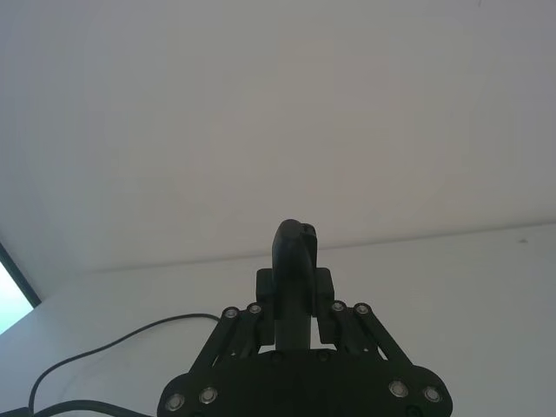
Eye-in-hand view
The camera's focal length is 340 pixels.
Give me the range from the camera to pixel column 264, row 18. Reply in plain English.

The camera is 427 mm from pixel column 264, row 18.

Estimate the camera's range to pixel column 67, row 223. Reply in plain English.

Approximately 670 mm.

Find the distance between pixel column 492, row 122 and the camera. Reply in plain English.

That's 443 mm.

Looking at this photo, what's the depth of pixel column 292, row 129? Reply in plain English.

Close to 495 mm.

